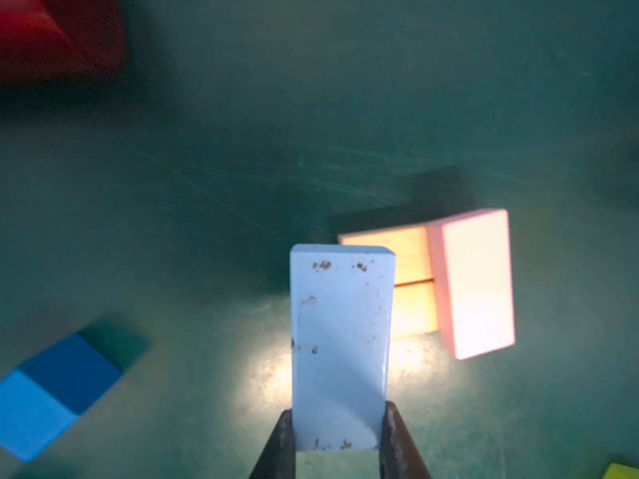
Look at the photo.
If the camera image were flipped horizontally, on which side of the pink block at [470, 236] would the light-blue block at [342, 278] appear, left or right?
right
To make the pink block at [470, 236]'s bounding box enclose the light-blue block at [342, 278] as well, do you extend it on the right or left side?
left
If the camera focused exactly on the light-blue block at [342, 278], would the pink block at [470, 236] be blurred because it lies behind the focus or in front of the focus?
behind the focus
